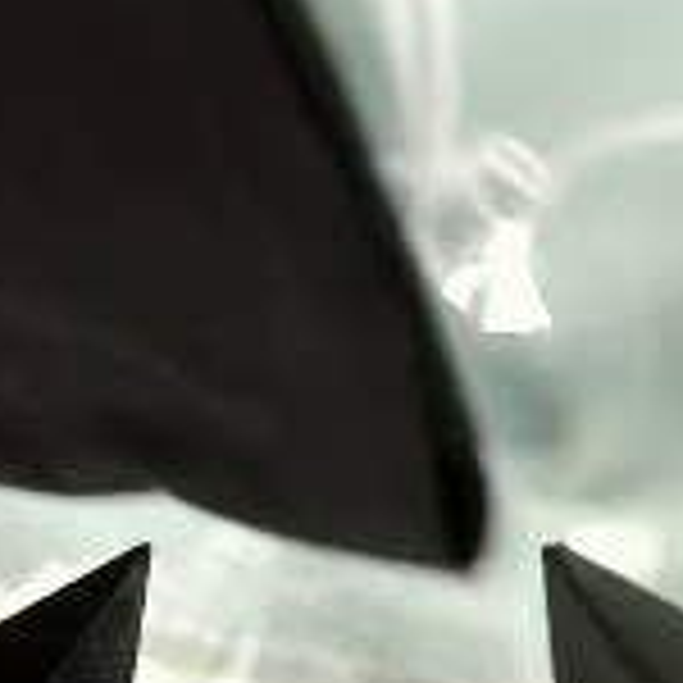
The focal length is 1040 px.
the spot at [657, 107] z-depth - 13.6 centimeters
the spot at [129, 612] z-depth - 17.9 centimeters
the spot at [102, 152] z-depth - 18.9 centimeters
